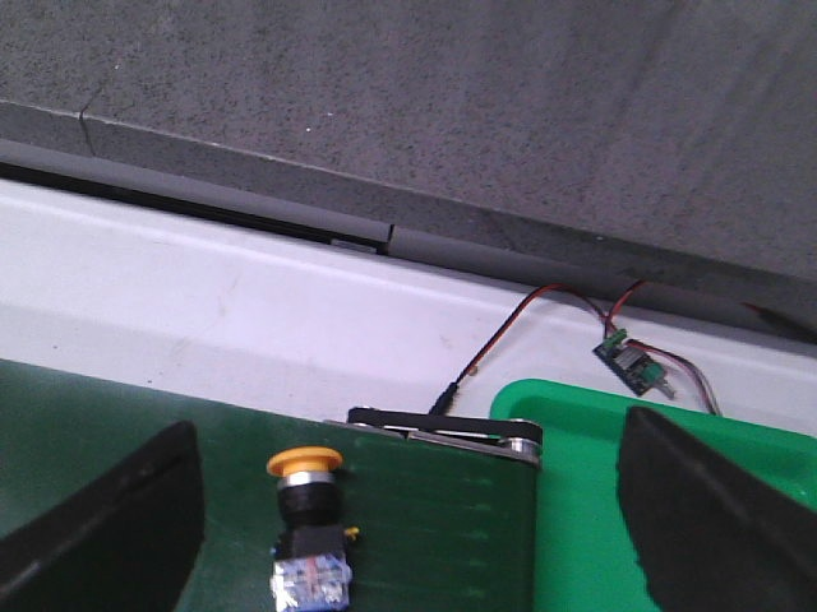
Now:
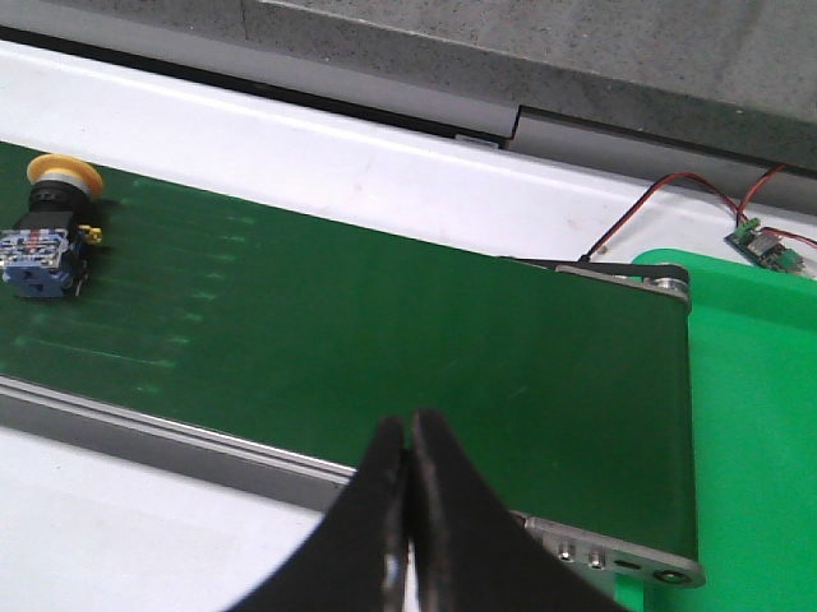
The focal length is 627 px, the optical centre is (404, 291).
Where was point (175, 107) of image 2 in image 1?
[21, 221]
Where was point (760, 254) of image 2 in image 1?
[625, 367]
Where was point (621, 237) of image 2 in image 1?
[493, 355]
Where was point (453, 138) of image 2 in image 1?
[328, 243]
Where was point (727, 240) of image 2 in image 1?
[595, 352]
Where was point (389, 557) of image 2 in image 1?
on the gripper
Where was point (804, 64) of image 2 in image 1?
[668, 177]
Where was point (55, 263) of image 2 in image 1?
out of view
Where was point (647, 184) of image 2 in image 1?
[524, 291]
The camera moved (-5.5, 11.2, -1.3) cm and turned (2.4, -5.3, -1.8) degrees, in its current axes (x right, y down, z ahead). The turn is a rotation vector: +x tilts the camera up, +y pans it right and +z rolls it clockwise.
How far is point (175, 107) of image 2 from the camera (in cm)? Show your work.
Match in image 1: (21, 221)
Lens distortion: small
With the camera's turn undone = (21, 221) rotated by (-2.4, 5.3, 1.8) degrees = (100, 240)
Disparity in y = 240 - 107 = 133 px
Pixels from centre = 240 - 291 = -51 px
Depth = (focal length * move down - pixels from centre * move ahead) / disparity = (627 * 11.2 - (-51) * (-1.3)) / 133 = (7022.4 - 66.3) / 133 = 6956.1 / 133 = 52.3 cm
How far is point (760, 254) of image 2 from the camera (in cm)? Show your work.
Match in image 1: (625, 367)
Lens distortion: small
With the camera's turn undone = (625, 367) rotated by (-2.4, 5.3, 1.8) degrees = (691, 405)
Disparity in y = 405 - 254 = 151 px
Pixels from centre = 405 - 291 = 114 px
Depth = (focal length * move down - pixels from centre * move ahead) / disparity = (627 * 11.2 - 114 * (-1.3)) / 151 = (7022.4 - (-148.2)) / 151 = 7170.6 / 151 = 47.5 cm
